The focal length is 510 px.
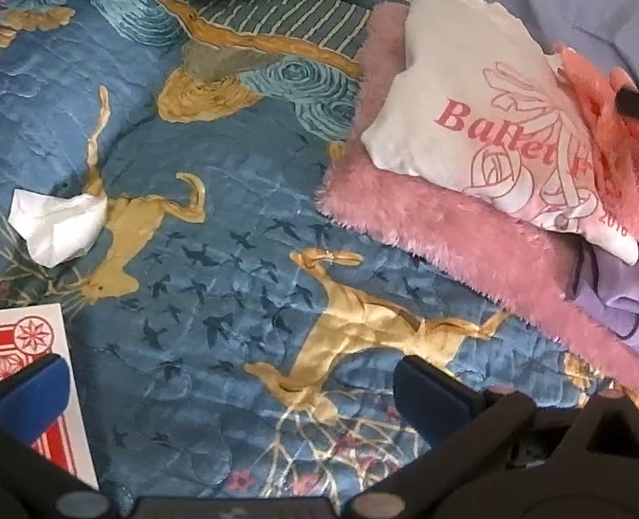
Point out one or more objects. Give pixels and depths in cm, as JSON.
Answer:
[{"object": "blue bedspread", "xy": [225, 281], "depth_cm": 26.1}, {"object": "crumpled tissue", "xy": [55, 227], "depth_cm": 25.9}]

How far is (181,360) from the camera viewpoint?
233 millimetres

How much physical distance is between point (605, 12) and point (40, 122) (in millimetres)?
566

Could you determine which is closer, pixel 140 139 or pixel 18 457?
pixel 18 457

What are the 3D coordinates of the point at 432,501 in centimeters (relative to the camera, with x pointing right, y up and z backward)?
(1.7, -3.4, -6.7)

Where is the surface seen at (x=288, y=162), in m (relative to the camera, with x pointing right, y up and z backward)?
(-0.019, 0.059, -0.315)

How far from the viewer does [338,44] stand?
0.40 metres

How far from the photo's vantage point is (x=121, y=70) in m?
0.33

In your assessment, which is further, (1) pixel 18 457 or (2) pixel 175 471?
(2) pixel 175 471

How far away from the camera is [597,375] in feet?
1.09

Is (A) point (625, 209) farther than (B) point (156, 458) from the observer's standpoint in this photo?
Yes

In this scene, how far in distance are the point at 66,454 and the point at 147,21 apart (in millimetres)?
315

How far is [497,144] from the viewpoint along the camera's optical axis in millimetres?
262

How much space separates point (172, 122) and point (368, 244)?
15.6 cm

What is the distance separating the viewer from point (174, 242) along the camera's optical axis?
0.890 feet

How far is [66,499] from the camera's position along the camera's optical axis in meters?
0.06

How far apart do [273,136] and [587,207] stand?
19.8cm

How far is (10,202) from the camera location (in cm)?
24.7
